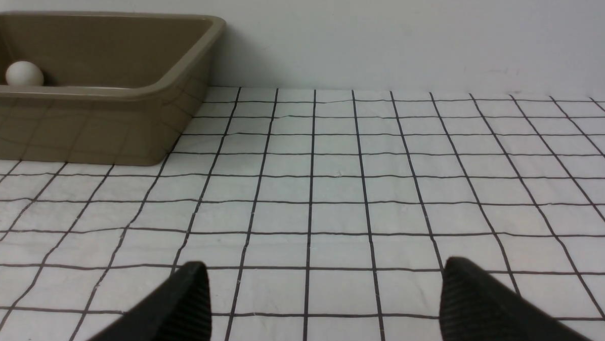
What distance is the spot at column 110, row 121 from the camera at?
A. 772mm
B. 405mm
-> B.
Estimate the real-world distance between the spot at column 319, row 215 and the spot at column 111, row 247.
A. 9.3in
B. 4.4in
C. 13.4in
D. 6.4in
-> D.
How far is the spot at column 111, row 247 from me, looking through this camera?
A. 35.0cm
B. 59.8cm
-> A.
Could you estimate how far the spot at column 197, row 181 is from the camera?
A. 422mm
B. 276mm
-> A.
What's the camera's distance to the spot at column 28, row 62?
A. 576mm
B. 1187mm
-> A.
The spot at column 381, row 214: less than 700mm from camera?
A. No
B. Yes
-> B.
